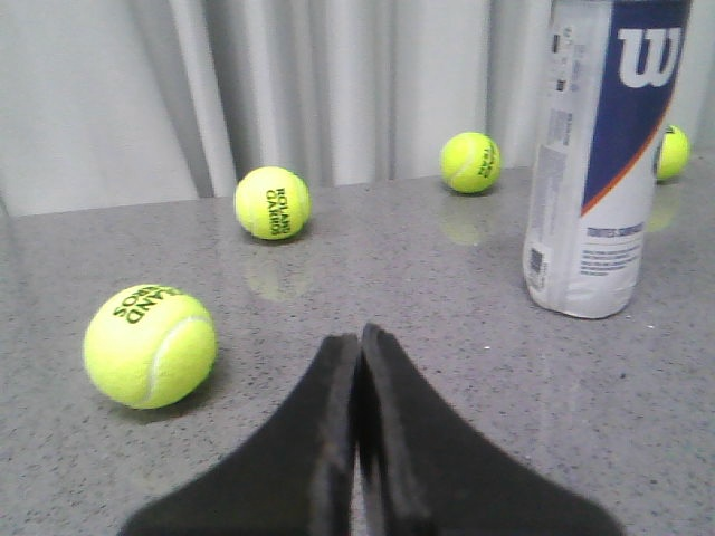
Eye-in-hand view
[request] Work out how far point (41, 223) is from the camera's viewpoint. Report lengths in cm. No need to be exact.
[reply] approximately 57 centimetres
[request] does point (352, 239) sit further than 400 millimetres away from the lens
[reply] yes
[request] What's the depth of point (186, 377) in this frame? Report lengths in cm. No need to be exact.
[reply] approximately 29 centimetres
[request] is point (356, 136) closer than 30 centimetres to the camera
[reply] no
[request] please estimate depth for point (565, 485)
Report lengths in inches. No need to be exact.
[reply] approximately 10 inches
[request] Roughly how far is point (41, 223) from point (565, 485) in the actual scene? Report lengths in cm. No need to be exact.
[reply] approximately 55 centimetres
